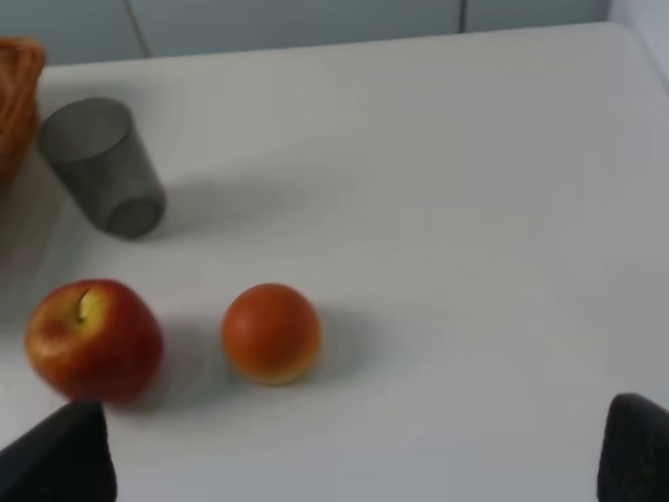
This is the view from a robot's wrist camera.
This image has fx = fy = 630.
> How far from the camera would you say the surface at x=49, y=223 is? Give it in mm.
540
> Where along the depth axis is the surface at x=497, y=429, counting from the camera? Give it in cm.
40.9
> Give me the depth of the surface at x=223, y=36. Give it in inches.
29.5
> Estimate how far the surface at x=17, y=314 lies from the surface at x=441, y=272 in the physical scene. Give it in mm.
322
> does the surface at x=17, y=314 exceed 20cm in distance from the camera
Yep.
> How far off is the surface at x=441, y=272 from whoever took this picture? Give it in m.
0.483
